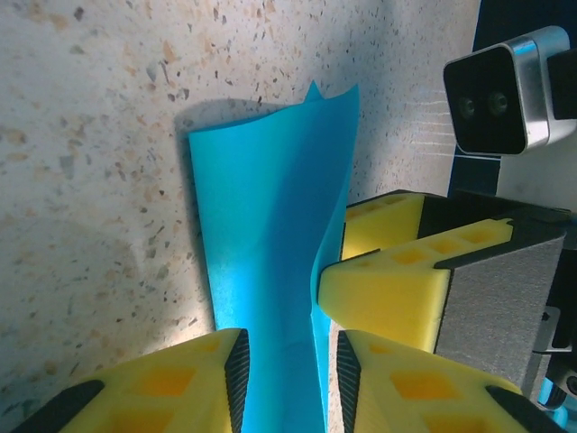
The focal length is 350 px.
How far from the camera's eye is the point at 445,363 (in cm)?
6.8

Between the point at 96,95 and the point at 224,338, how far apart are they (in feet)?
0.189

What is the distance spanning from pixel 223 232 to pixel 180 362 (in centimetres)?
4.0

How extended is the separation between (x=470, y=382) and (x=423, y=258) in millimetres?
48

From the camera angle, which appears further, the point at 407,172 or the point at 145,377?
the point at 407,172

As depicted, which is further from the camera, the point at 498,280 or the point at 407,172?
the point at 407,172

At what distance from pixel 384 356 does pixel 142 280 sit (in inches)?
2.30

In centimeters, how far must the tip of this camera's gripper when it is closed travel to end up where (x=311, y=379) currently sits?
5.8

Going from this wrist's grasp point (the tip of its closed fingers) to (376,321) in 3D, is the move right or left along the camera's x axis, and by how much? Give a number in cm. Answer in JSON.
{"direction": "right", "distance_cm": 2.6}

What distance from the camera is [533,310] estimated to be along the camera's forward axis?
103 millimetres

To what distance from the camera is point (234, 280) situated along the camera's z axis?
110 mm

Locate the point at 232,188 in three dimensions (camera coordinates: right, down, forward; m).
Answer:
(-0.016, -0.008, 0.101)

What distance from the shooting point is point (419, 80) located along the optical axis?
283mm

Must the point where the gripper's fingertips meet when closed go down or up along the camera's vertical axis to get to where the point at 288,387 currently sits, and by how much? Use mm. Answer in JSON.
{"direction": "down", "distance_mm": 34}

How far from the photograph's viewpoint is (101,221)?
7.3 cm

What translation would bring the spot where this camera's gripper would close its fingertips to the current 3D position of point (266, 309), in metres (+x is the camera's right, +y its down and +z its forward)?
(-0.009, -0.001, 0.031)

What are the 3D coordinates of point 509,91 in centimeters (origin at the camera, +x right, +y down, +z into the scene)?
(8.2, -4.6, 12.8)

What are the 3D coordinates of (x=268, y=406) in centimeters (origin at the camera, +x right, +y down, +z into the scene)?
(-0.8, 7.3, 13.4)

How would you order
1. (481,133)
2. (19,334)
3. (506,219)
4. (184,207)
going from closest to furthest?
(19,334), (184,207), (506,219), (481,133)

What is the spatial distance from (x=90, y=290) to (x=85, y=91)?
0.132ft

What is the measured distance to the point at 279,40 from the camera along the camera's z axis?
4.50 inches

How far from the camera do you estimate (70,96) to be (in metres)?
0.064

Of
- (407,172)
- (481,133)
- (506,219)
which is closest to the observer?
(506,219)

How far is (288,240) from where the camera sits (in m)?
0.127

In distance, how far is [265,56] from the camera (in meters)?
0.110

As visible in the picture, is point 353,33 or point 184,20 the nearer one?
point 184,20
